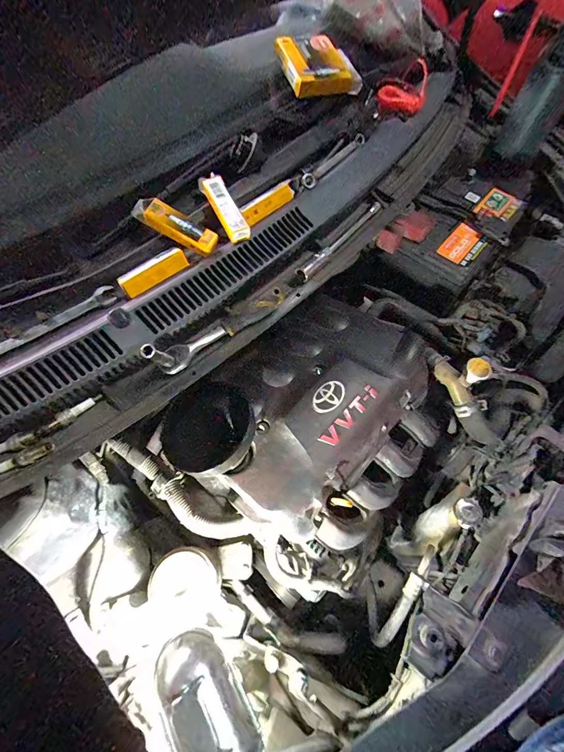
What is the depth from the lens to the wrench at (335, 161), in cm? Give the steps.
Edge pixels: (301, 188), (362, 134)
Real span parallel to the image plane ≈ 12.6 cm
Apparent span = √((362 - 301)² + (188 - 134)²) = 81 px
Focal length ≈ 340 px
Depth = focal length · real span / apparent span = 340 · 12.6 / 81 = 52.9 cm
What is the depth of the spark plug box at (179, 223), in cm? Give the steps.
Edge pixels: (136, 202), (215, 248)
Real span parallel to the image plane ≈ 11.3 cm
Apparent span = √((215 - 136)² + (248 - 202)²) = 91 px
Depth = focal length · real span / apparent span = 340 · 11.3 / 91 = 42.2 cm
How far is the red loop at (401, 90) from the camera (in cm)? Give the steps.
Edge pixels: (417, 58), (417, 113)
Real span parallel to the image plane ≈ 9.7 cm
Apparent span = 113 - 58 = 55 px
Depth = focal length · real span / apparent span = 340 · 9.7 / 55 = 60.0 cm
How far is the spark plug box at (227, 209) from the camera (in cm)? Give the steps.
Edge pixels: (207, 178), (243, 241)
Real span parallel to the image plane ≈ 9.5 cm
Apparent span = √((243 - 207)² + (241 - 178)²) = 73 px
Depth = focal length · real span / apparent span = 340 · 9.5 / 73 = 44.2 cm
